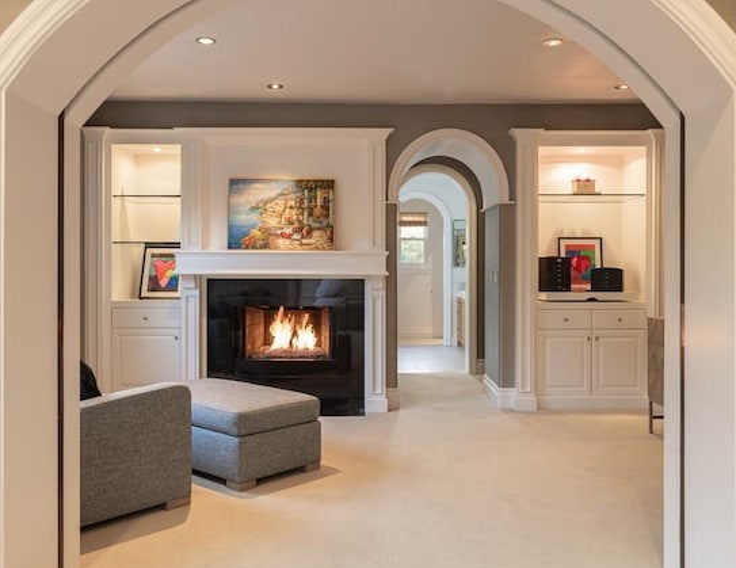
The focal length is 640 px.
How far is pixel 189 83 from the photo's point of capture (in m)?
4.86

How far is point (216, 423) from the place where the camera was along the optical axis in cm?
356

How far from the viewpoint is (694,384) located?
7.46 ft

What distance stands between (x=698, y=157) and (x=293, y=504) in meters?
2.43

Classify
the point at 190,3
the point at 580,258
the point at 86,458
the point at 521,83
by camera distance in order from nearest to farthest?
the point at 190,3, the point at 86,458, the point at 521,83, the point at 580,258

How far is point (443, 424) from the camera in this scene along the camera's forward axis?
16.2 ft

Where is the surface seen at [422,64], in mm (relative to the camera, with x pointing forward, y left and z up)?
(4374, -372, 1505)

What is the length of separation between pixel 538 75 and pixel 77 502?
395 cm

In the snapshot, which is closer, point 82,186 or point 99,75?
point 99,75

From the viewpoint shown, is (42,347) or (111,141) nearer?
(42,347)

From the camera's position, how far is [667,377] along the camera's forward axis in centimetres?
244

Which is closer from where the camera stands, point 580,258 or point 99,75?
point 99,75

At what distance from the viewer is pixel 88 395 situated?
308 cm

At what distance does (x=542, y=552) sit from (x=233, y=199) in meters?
3.70

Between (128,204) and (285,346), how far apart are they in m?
1.95

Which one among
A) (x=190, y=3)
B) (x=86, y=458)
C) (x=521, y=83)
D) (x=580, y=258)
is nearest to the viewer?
(x=190, y=3)

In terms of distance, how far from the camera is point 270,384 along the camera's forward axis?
5.40 metres

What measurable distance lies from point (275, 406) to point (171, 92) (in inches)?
113

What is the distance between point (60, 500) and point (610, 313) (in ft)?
14.8

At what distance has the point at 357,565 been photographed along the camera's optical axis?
8.63 feet

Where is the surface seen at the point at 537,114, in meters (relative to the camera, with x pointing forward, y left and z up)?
(5.46, -1.45, 1.45)

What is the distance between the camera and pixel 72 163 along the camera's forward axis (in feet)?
7.89

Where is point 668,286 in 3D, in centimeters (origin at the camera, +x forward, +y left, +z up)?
(243, -114, -1)
